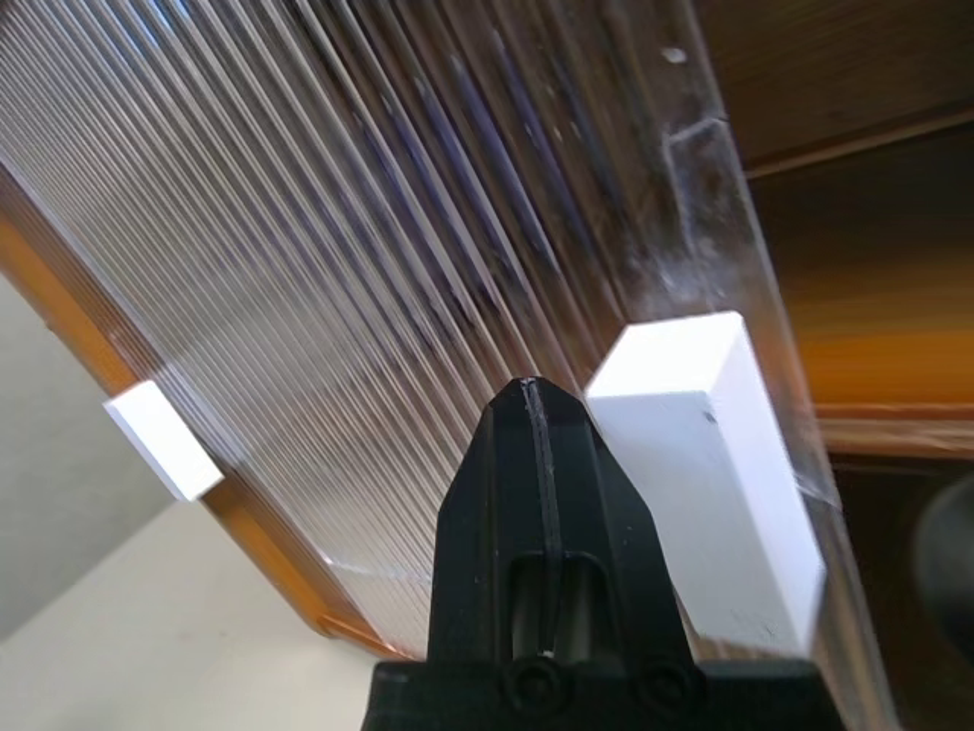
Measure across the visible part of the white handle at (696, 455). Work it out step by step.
Real span ~ 5.9 cm
Opposite edges: (653, 324), (760, 648)
Span in the image = sqrt((760 - 653)**2 + (648 - 324)**2) = 341 px
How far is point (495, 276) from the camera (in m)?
0.127
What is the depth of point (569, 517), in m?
0.073
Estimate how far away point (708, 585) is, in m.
0.102
